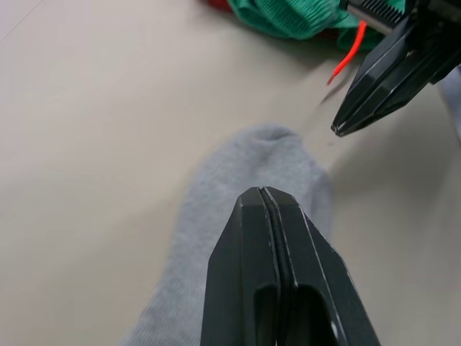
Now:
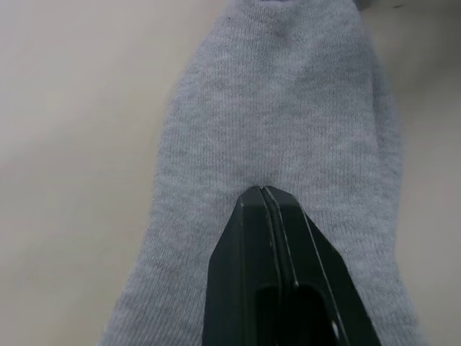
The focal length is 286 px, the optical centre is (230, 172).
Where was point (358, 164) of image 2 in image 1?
hidden
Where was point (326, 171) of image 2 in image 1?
hidden
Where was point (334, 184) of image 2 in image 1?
hidden
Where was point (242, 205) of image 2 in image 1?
on the gripper
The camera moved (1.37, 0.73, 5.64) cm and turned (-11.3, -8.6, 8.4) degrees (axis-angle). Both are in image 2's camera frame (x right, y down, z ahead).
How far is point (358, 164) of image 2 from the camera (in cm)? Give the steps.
Same point in image 1: hidden, so can't triangulate
Depth ≈ 9.4 cm
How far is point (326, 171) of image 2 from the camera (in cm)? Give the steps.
Same point in image 1: hidden, so can't triangulate
Depth ≈ 9.6 cm
